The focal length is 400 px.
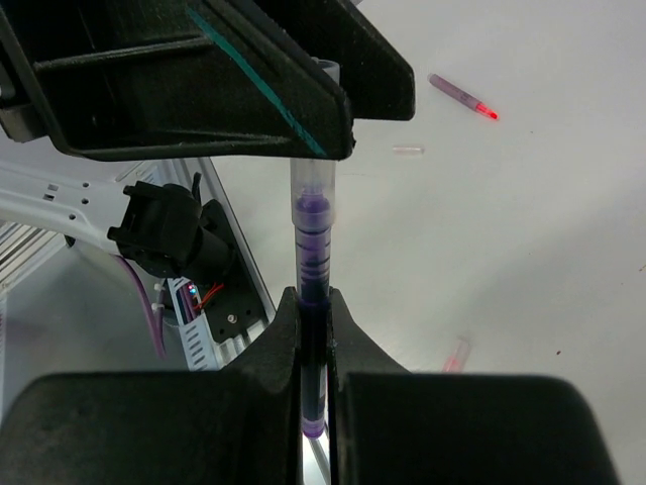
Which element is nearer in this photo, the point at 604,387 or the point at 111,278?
the point at 604,387

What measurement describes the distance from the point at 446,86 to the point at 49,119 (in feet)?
1.452

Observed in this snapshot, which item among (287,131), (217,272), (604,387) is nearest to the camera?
(287,131)

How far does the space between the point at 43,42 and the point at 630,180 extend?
41.5 centimetres

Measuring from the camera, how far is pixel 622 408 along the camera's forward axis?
0.284 m

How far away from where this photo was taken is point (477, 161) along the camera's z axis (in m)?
0.409

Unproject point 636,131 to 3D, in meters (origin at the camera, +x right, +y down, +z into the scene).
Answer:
(0.284, -0.100, 0.352)

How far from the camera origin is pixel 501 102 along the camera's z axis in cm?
42.4

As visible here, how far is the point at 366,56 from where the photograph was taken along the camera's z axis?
97mm

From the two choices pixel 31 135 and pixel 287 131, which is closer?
pixel 287 131

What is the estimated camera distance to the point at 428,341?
36.2cm

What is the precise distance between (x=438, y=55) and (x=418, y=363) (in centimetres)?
37.1

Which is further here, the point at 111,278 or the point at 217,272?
the point at 111,278

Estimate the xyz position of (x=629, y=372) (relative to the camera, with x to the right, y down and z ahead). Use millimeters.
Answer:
(229, 96, 290)

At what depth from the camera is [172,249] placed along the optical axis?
0.390 m

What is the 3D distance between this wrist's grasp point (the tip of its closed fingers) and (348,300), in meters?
0.268

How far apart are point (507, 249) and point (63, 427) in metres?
0.382

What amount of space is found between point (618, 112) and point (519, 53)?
0.129 metres

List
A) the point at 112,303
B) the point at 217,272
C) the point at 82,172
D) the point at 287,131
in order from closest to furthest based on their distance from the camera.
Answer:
the point at 287,131
the point at 82,172
the point at 217,272
the point at 112,303

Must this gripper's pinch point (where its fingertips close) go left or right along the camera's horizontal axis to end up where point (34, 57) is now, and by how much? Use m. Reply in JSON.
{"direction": "left", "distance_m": 0.067}

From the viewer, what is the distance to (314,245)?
0.337 ft

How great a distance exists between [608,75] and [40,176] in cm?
55.5

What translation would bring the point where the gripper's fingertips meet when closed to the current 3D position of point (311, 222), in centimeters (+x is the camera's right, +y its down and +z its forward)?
(-0.1, -2.6, -5.1)

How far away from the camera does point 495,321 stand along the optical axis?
0.343 m

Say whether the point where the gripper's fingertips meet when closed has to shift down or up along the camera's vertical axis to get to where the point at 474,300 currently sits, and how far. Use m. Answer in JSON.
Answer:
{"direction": "down", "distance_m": 0.031}

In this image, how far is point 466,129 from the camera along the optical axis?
429 millimetres

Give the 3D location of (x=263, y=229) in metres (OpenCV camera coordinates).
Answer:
(-0.073, -0.017, 0.502)
